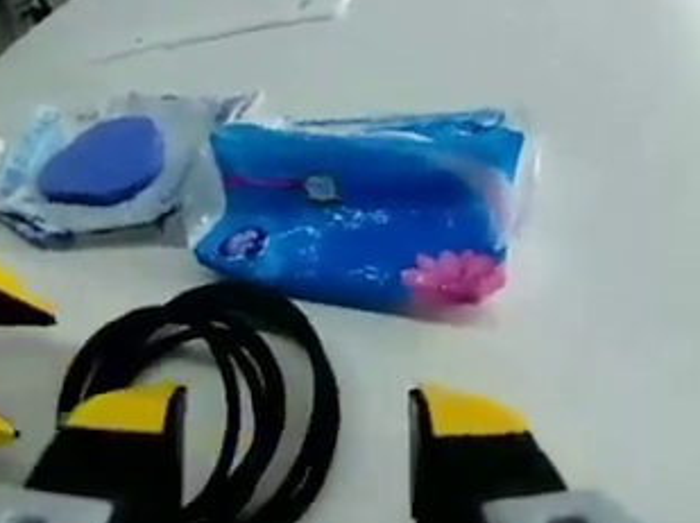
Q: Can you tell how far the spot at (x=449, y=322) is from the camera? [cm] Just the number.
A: 17.1
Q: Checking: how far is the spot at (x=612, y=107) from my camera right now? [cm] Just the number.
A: 21.8
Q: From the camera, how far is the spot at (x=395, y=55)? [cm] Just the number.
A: 29.4
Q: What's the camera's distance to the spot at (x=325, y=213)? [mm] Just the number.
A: 202
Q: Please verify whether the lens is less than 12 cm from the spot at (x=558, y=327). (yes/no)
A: No.
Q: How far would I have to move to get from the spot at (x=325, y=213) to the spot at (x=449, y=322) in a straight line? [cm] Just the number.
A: 7.1
